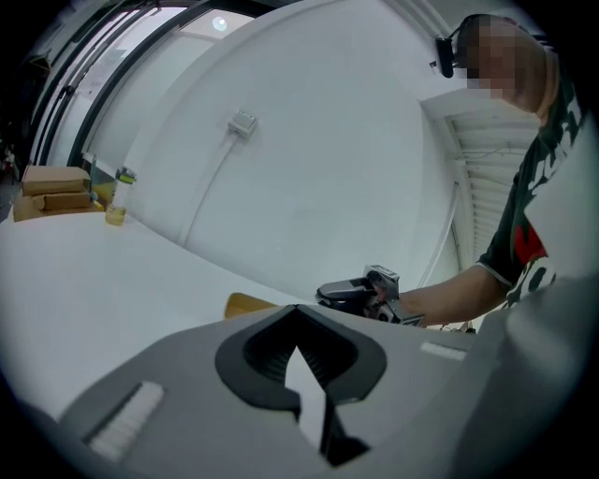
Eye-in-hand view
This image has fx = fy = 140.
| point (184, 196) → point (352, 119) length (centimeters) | 81 |
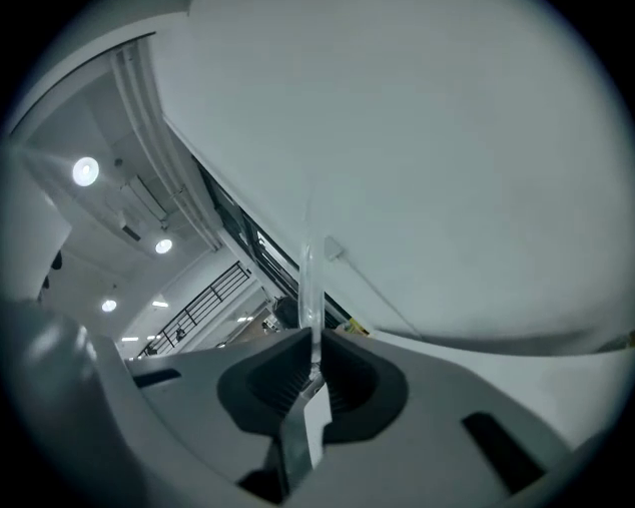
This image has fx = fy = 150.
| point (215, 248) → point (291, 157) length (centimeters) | 534 |
